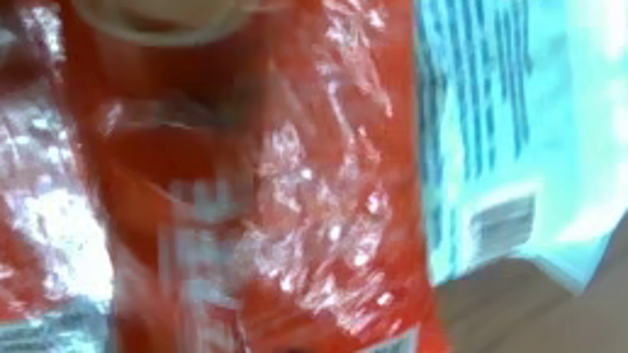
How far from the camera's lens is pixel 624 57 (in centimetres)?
14.9

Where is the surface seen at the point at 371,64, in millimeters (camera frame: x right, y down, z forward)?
(8, -16, 114)

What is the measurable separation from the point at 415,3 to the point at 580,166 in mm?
58

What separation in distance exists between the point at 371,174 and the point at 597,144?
0.058m

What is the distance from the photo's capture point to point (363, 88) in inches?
4.56

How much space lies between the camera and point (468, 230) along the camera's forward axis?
0.527 ft

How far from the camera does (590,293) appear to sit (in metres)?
0.231

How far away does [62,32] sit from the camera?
3.64 inches

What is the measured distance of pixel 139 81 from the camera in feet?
0.313

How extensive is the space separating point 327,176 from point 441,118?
0.101ft

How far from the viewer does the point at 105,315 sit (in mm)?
123

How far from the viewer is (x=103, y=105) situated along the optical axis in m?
0.097

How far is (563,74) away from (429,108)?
0.026 metres

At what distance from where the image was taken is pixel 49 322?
12.2 cm

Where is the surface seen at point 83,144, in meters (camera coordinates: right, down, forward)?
(-0.030, -0.004, 0.101)

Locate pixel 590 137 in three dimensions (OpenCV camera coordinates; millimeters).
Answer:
(51, -8, 159)

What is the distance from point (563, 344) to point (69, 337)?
0.159 metres

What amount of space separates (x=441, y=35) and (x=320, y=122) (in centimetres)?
3.0
